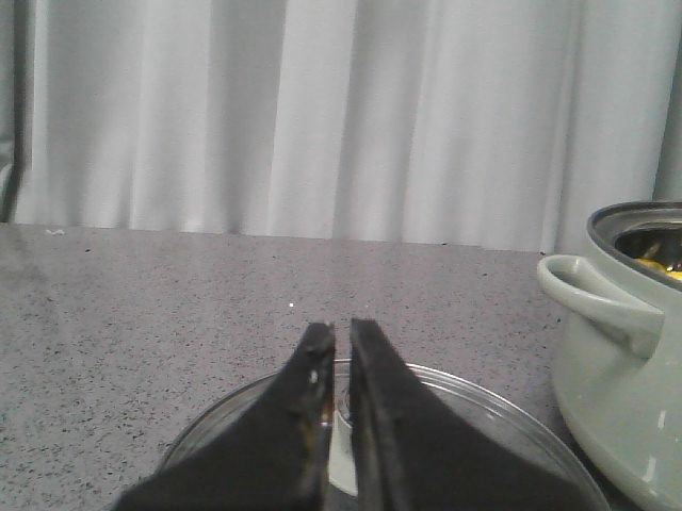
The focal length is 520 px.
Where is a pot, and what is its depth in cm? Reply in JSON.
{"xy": [616, 369], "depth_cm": 26.9}
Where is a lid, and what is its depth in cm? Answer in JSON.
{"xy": [501, 419], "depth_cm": 35.9}
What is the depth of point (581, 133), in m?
0.664
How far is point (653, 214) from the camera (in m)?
0.386
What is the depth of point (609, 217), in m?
0.362
